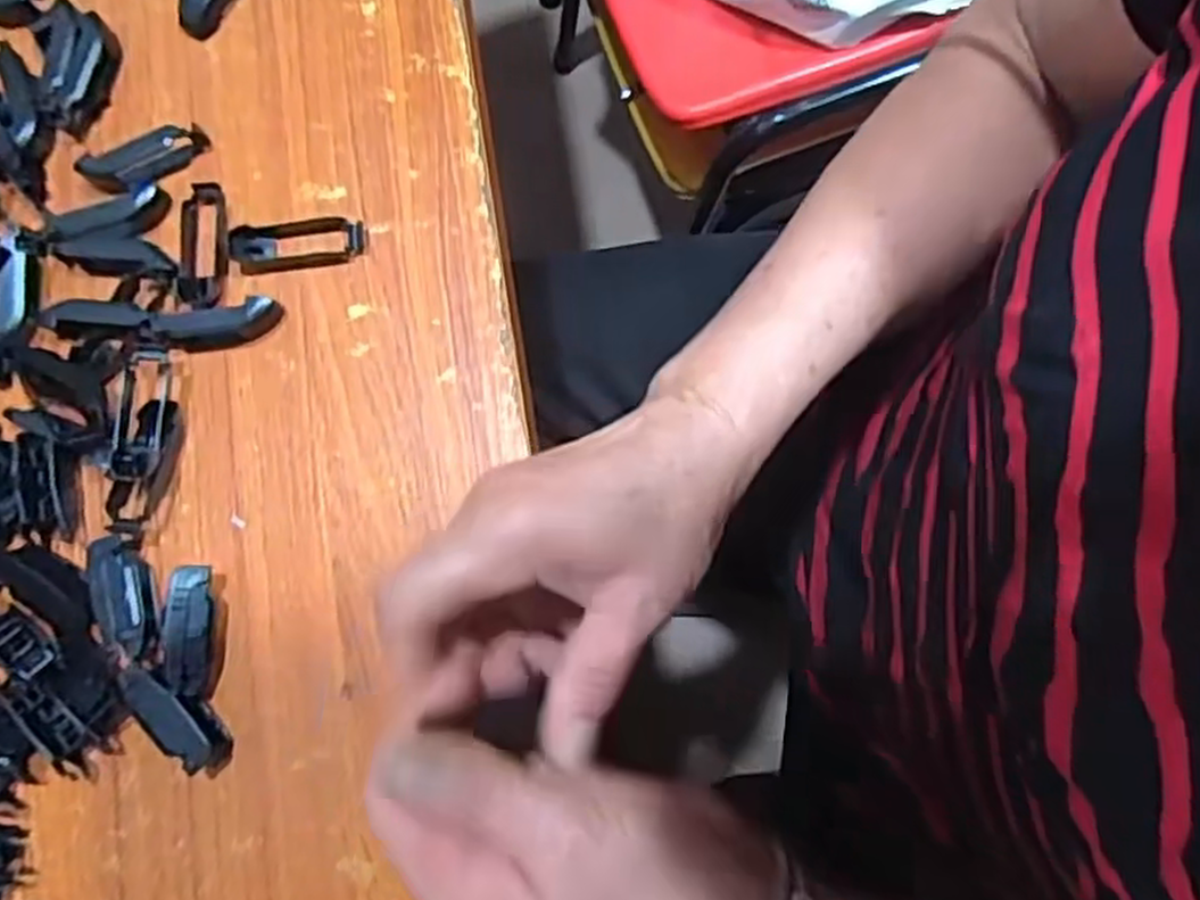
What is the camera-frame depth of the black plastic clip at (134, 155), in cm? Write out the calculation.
Edges: (85, 181), (207, 137)
Physical size across the view ≈ 5.7 cm
Size in the image = √((207 - 85)² + (181 - 137)²) = 130 px
Focal length ≈ 870 px
Depth = focal length · physical size / size in the image = 870 · 5.7 / 130 = 38.1 cm
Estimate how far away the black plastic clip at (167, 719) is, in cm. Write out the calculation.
Edges: (117, 676), (228, 762)
Physical size across the view ≈ 5.4 cm
Size in the image = √((228 - 117)² + (762 - 676)²) = 140 px
Depth = focal length · physical size / size in the image = 870 · 5.4 / 140 = 33.6 cm
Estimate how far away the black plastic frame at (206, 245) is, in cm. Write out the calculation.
Edges: (203, 182), (203, 308)
Physical size across the view ≈ 5.5 cm
Size in the image = 308 - 182 = 126 px
Depth = focal length · physical size / size in the image = 870 · 5.5 / 126 = 38.0 cm
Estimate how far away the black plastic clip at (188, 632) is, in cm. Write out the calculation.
Edges: (189, 565), (189, 700)
Physical size across the view ≈ 5.3 cm
Size in the image = 700 - 565 = 135 px
Depth = focal length · physical size / size in the image = 870 · 5.3 / 135 = 34.2 cm
